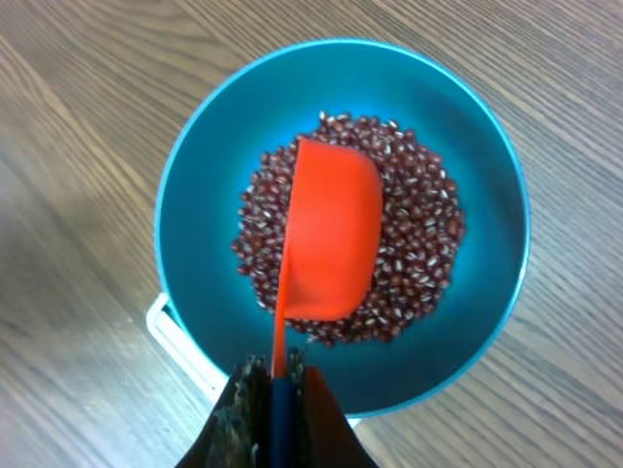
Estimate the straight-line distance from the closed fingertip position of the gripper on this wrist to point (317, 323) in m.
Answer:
0.143

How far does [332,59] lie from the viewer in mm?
197

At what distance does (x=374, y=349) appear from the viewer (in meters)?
0.226

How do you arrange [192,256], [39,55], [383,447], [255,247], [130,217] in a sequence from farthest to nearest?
[39,55] > [130,217] > [383,447] > [255,247] > [192,256]

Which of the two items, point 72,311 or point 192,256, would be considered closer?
point 192,256

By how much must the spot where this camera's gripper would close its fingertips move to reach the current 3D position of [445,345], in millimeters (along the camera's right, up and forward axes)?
(65, -16, 98)

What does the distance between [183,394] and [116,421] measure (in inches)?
2.51

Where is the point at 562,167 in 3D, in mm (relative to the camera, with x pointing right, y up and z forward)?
(151, 40, 259)

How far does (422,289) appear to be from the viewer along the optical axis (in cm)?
22.3

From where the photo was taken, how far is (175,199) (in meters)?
0.212

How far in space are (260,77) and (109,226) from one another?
0.197 meters

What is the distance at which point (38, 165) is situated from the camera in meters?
0.346

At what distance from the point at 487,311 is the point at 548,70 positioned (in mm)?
173

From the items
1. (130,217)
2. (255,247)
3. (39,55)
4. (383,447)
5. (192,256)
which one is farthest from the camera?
(39,55)

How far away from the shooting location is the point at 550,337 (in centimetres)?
25.5

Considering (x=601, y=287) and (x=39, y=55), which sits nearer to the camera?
(x=601, y=287)

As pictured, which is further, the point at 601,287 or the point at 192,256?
the point at 601,287

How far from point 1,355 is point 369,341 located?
1.048 ft

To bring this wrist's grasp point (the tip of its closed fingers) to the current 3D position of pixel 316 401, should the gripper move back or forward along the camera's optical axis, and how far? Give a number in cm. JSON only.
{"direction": "back", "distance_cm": 2.1}

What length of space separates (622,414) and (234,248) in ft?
0.787

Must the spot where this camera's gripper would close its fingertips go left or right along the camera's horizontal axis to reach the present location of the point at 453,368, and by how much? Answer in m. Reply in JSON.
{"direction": "right", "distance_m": 0.062}

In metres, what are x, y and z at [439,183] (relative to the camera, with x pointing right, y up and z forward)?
(0.066, 0.026, 0.222)

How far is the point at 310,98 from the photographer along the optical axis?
0.227 metres

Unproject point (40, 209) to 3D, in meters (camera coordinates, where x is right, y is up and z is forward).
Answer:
(-0.229, 0.020, 0.343)

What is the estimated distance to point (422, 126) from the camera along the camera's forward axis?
221 millimetres

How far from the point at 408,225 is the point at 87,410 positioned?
0.940 ft

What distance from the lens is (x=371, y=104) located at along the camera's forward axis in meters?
0.226
